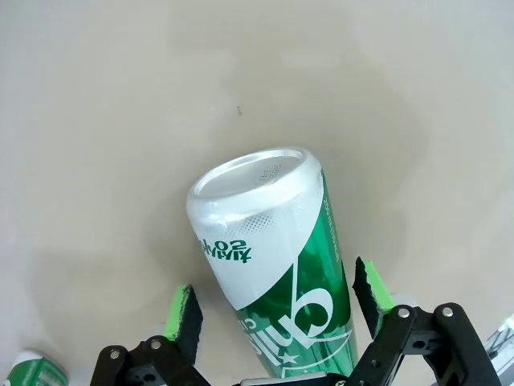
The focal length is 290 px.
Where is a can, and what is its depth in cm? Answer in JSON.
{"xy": [259, 209], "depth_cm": 9.3}
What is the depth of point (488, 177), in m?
0.152
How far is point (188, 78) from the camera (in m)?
0.117
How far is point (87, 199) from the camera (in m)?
0.131
